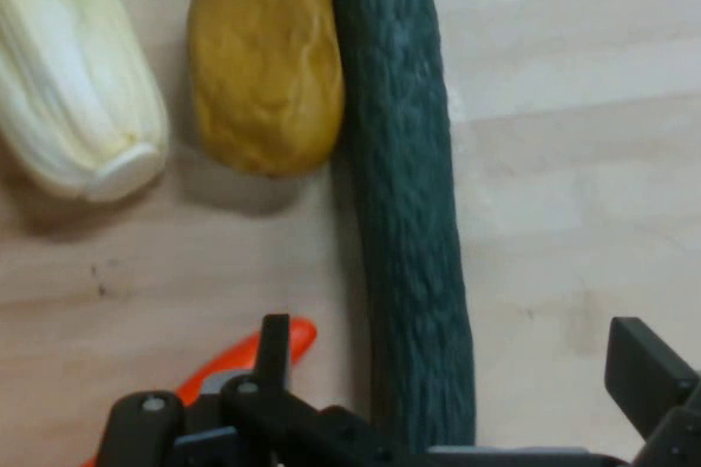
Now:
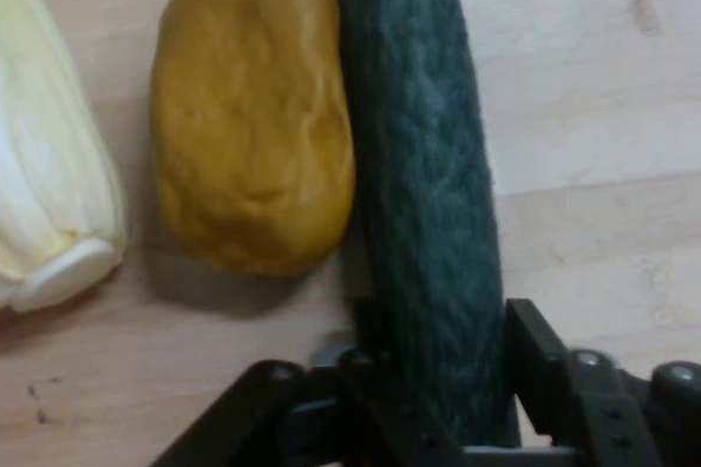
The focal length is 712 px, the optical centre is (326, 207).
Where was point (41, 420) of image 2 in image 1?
[101, 293]
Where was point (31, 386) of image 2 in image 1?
[93, 266]
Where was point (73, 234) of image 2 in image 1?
[132, 137]
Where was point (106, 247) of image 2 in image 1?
[155, 150]
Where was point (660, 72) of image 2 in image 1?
[594, 24]
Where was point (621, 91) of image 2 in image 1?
[561, 39]
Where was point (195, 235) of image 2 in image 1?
[221, 139]
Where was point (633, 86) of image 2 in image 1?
[571, 35]
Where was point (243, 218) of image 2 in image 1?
[259, 124]
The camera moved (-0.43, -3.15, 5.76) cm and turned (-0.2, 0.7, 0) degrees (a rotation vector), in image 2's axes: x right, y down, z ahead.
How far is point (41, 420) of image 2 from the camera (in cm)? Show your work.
Match in image 1: (101, 293)
Lens distortion: small
Corrected for the turn = (101, 293) rotated by (0.2, -0.7, 0) degrees = (91, 291)
Shift in y = 291 - 420 = -129 px
Pixels from centre = 291 - 207 = 84 px
Depth = (focal length * move down - pixels from centre * move ahead) / shift = (712 * (-3.15) - 84 * 5.76) / (-129) = (-2242.8 - 483.84) / (-129) = -2726.64 / (-129) = 21.1 cm
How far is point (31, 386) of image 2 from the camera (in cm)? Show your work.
Match in image 1: (93, 266)
Lens distortion: small
Corrected for the turn = (93, 266) rotated by (0.2, -0.7, 0) degrees = (83, 264)
Shift in y = 264 - 386 = -122 px
Pixels from centre = 264 - 207 = 57 px
Depth = (focal length * move down - pixels from centre * move ahead) / shift = (712 * (-3.15) - 57 * 5.76) / (-122) = (-2242.8 - 328.32) / (-122) = -2571.12 / (-122) = 21.1 cm
